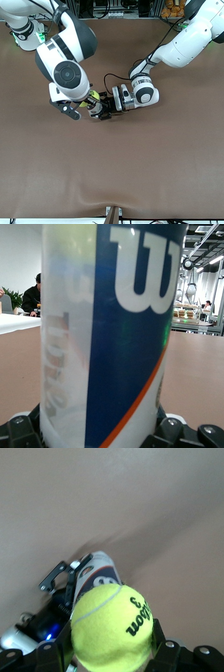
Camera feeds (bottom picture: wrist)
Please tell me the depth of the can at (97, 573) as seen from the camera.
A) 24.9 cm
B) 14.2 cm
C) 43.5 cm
A
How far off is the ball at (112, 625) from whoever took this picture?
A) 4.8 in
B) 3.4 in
A
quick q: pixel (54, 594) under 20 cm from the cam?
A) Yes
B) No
B
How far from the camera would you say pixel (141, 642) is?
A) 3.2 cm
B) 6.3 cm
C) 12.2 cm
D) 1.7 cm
C
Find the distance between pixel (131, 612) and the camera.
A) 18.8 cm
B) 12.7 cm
B
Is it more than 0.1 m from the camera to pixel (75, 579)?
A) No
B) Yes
B
